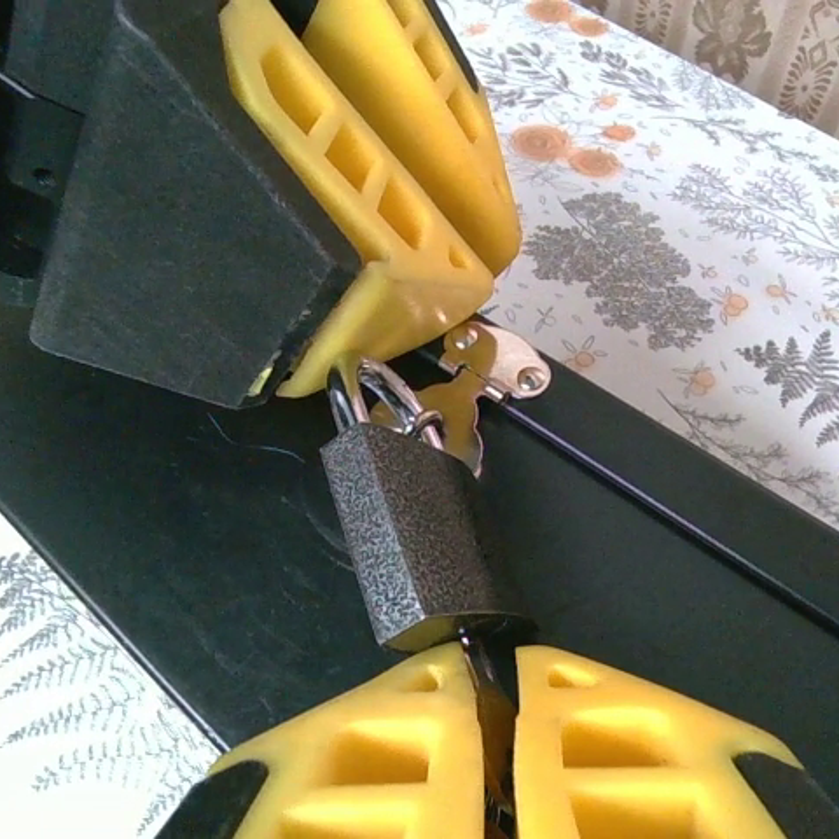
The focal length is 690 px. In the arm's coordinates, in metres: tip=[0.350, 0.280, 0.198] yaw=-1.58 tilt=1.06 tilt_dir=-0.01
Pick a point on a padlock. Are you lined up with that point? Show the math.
Padlock: pixel (432, 575)
Spot straight below the gripper: (496, 816)
Gap right in the image ~ -0.008 m
Gap up in the image ~ 0.009 m
Image right, in the arm's axes = (cos(yaw), sin(yaw)) = (cos(-1.58), sin(-1.58)) = (-0.009, -1.000)
Image up, in the arm's axes = (-sin(yaw), cos(yaw)) = (1.000, -0.009)
Move = gap right * image right + gap up * image up = -0.008 * (-0.009, -1.000) + 0.009 * (1.000, -0.009) = (0.009, 0.008) m
Target = tip + move = (0.350, 0.280) + (0.009, 0.008) = (0.359, 0.288) m
Distance to move = sqrt(0.009**2 + 0.008**2) = 0.012 m
Lined up (within 0.02 m)? 0.012 < 0.02, so yes
